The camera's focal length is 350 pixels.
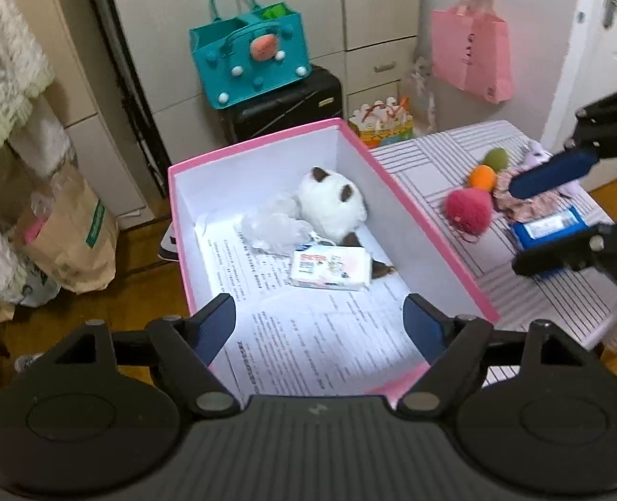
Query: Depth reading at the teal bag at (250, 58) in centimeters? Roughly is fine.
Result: 76 centimetres
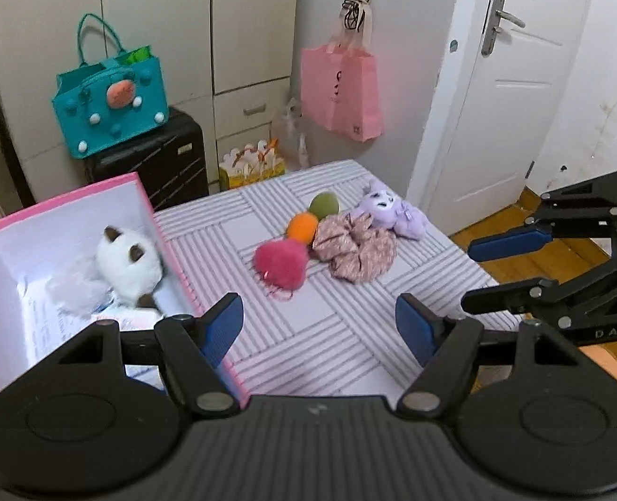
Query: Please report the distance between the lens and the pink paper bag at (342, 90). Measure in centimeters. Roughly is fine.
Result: 96 centimetres
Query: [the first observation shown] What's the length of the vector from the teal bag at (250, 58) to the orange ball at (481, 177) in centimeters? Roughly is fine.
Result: 64 centimetres
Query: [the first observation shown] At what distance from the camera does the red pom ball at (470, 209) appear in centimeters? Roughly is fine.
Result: 38 centimetres
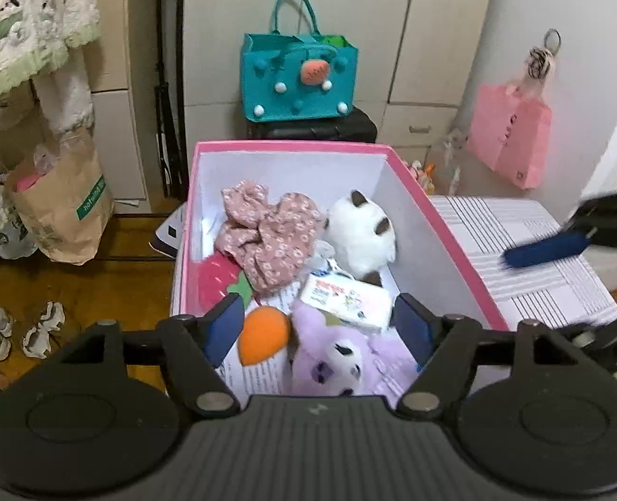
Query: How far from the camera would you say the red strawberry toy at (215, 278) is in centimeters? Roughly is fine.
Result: 28 centimetres
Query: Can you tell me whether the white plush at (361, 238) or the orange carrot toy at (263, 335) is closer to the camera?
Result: the orange carrot toy
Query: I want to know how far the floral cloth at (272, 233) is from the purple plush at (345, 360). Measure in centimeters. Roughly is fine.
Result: 12 centimetres
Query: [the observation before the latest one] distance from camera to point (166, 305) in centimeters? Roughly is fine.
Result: 35 centimetres
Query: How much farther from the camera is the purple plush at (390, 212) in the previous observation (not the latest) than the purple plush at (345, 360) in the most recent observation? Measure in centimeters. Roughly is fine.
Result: 22 centimetres
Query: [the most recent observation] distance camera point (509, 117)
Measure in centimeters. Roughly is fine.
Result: 89 centimetres
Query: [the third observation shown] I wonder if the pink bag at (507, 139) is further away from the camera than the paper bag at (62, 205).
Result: yep
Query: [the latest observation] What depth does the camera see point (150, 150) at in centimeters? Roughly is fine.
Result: 114 centimetres
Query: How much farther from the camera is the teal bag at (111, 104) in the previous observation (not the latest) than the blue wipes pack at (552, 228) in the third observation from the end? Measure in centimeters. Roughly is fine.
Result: 31 centimetres
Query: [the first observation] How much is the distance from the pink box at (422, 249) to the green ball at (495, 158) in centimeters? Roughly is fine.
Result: 24 centimetres
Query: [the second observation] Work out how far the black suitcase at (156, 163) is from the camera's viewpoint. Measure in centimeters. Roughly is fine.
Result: 86 centimetres
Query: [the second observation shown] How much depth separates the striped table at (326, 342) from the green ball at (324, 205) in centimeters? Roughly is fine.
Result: 10 centimetres
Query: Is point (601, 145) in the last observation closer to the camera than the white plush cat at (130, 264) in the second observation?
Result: nope
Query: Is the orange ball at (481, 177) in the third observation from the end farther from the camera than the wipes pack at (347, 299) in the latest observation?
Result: yep
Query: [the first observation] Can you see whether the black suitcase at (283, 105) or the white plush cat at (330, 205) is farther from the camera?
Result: the black suitcase
